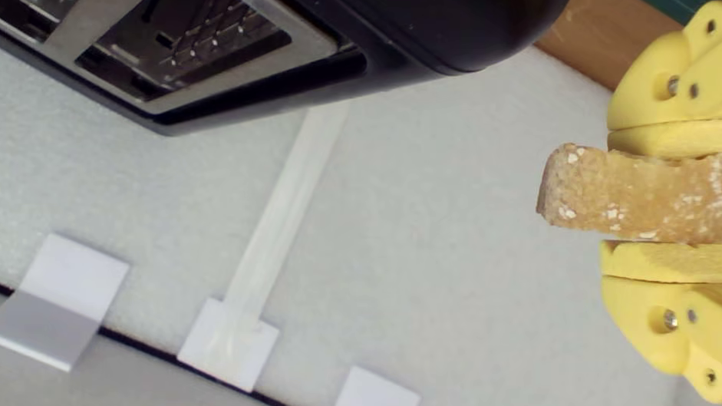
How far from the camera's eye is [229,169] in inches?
20.55

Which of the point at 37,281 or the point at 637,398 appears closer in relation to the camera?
the point at 37,281

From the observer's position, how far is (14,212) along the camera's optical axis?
0.459 metres

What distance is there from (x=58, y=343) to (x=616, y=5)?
1.905 feet

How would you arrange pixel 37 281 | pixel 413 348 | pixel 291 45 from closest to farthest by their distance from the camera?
pixel 291 45, pixel 37 281, pixel 413 348

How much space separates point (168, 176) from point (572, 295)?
426 millimetres

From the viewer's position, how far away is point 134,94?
0.394 metres

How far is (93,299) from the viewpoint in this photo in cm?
46.8

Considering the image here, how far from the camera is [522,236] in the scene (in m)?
0.609

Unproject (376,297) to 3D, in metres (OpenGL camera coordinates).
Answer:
(0.015, -0.091, -0.550)

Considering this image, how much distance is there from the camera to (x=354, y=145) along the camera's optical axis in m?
0.565

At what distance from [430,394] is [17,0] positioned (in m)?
0.472

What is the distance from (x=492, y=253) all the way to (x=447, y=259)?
5.0 centimetres

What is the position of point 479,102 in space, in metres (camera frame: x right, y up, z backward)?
(0.125, 0.106, -0.620)

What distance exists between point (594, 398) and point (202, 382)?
395 mm

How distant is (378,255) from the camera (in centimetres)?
55.7

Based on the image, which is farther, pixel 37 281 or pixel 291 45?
pixel 37 281

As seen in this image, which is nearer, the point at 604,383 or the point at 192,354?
the point at 192,354

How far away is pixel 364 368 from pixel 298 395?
66 mm

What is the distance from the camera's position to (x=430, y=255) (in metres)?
0.574

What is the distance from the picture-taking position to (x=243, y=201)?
1.713 feet

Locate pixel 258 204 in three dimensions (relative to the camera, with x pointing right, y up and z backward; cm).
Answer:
(-9.6, -0.1, -52.7)

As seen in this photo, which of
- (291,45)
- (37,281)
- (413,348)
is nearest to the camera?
(291,45)
